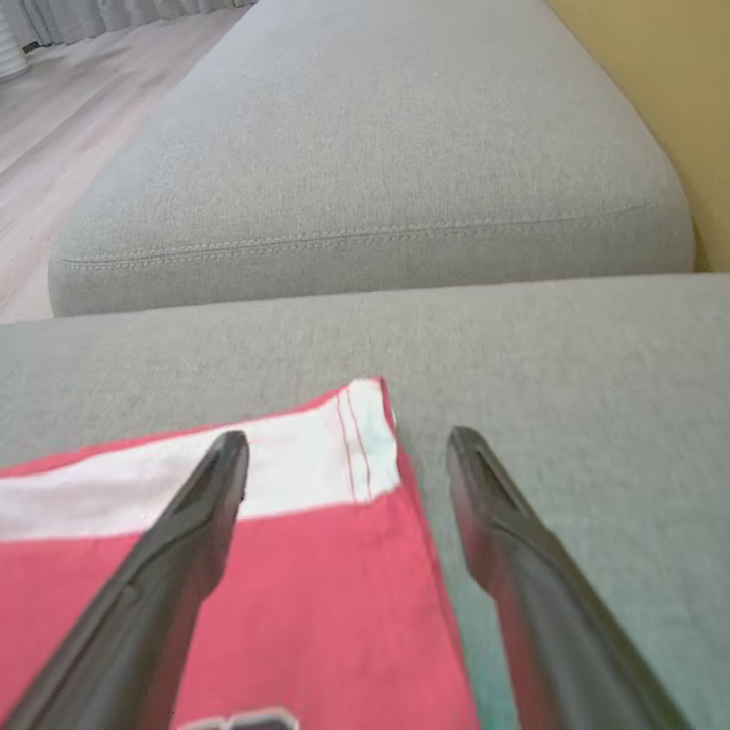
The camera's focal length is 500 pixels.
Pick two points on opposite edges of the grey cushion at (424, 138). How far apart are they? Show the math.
Actual size: about 48.5 cm
Edge pixels: (112, 161), (642, 123)
Size in the image = sqrt((642 - 112)^2 + (161 - 123)^2) = 531 px
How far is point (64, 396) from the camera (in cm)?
23.0
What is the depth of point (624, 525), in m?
0.151
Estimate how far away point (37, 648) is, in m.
0.134
